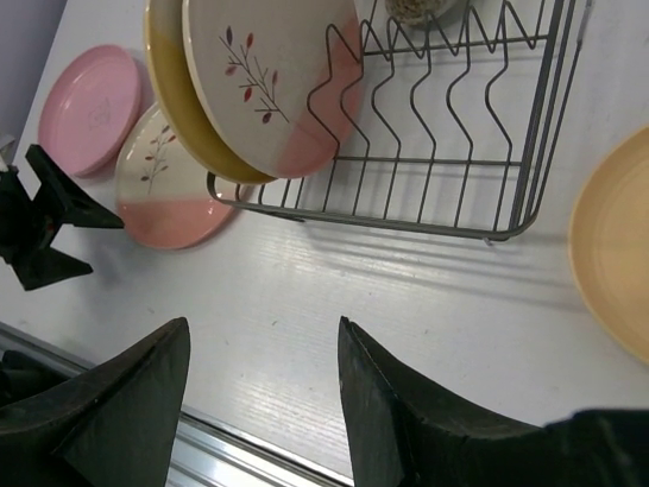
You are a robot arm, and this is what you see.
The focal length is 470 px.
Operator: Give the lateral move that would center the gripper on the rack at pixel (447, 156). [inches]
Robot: It comes to 5.9 inches right.
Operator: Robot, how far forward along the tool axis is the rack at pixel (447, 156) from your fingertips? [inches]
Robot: 10.2 inches forward.
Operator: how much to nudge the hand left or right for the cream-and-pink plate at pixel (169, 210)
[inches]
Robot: Should be 5.0 inches left.
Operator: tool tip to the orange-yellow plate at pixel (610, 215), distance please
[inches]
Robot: I'd put it at 12.4 inches.
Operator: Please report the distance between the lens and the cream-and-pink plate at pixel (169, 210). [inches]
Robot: It's roughly 22.1 inches from the lens.
